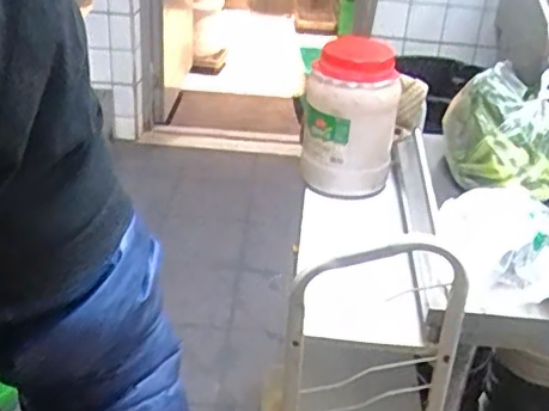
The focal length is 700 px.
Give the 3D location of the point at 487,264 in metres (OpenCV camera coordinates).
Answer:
(0.324, 0.090, 1.049)

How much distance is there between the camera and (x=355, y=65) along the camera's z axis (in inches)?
49.62

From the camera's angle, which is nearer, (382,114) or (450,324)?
(450,324)

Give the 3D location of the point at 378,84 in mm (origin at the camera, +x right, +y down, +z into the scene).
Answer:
(185, -216, 1233)

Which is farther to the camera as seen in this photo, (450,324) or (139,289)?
(450,324)

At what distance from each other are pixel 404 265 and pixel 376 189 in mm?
348

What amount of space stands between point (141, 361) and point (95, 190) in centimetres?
10.8

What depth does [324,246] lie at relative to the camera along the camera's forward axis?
4.036 ft

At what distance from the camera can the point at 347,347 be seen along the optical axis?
1.033 m

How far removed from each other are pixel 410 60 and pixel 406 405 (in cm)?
183.4

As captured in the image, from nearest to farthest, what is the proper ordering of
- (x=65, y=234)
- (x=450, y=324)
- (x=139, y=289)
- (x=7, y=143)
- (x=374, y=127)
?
(x=7, y=143) < (x=65, y=234) < (x=139, y=289) < (x=450, y=324) < (x=374, y=127)

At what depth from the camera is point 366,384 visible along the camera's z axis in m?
1.024

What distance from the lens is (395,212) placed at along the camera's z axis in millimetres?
1311

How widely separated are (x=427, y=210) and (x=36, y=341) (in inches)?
38.54

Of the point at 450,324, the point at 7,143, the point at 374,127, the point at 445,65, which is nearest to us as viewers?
the point at 7,143

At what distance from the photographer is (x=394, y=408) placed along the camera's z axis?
1125 mm

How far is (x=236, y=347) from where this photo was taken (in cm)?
203.4

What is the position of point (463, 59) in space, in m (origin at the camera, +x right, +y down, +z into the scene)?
(0.685, -0.531, 2.498)

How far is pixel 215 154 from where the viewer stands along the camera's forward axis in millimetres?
2964

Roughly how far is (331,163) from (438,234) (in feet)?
0.869

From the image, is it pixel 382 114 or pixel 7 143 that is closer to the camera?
pixel 7 143

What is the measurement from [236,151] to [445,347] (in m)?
2.040

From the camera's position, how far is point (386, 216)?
130.8 centimetres
